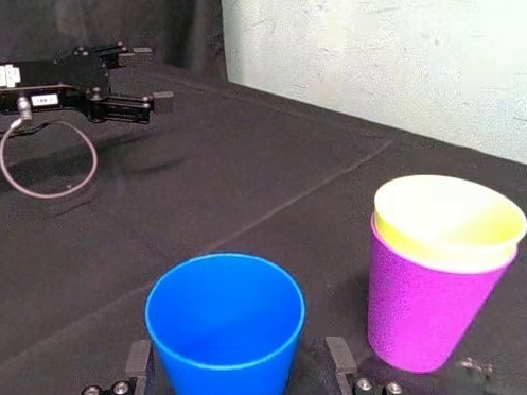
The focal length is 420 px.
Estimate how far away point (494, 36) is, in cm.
61.1
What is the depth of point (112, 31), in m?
0.80
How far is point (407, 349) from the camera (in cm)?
21.8
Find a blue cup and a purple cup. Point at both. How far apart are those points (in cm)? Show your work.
Blue cup: pixel (225, 312), depth ≈ 21.0 cm
Purple cup: pixel (423, 308), depth ≈ 19.4 cm
Difference across the image ≈ 9.3 cm
Depth difference = 21.0 − 19.4 = 1.6 cm
Distance = √(difference across the image² + depth difference²) = √(9.3² + 1.6²) = 9.4 cm
